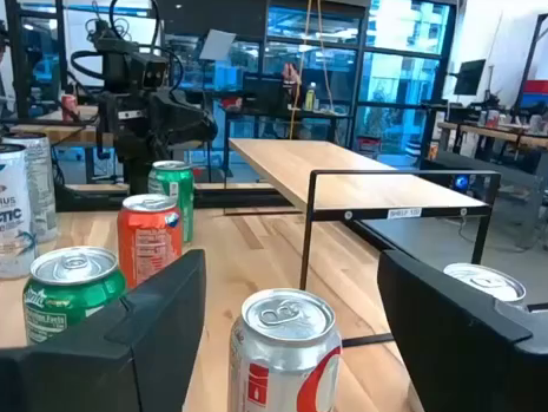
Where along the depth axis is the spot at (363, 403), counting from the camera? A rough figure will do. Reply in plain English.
Its depth is about 0.3 m.
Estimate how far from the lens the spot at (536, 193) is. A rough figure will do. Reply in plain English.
Around 3.0 m.
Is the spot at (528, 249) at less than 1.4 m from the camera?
no
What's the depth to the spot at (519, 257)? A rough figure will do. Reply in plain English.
Close to 2.8 m.
